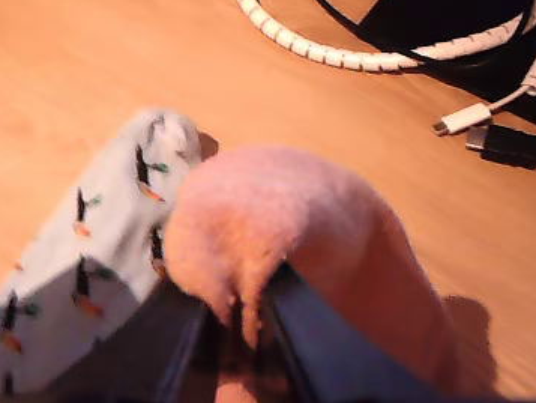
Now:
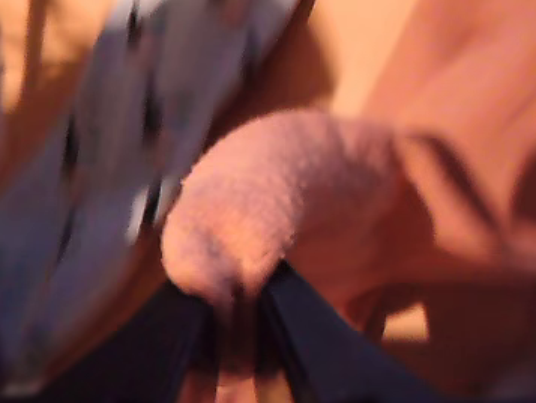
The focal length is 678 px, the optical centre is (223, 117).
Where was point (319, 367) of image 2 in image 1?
on the gripper
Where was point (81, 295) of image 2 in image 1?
out of view
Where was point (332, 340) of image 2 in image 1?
on the gripper
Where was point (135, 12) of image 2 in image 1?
[17, 296]
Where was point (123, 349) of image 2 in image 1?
on the gripper
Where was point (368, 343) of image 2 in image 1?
on the gripper
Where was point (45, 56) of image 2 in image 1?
out of view
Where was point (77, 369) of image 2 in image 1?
on the gripper
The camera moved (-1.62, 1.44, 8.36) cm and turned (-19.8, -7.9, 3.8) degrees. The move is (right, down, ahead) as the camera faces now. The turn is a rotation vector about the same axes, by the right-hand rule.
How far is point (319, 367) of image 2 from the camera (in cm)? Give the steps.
Match in image 1: it moves with the camera, so can't triangulate
Estimated depth ≈ 8.4 cm
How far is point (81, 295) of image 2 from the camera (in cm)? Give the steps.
Match in image 1: out of view, so can't triangulate
Estimated depth ≈ 25.5 cm
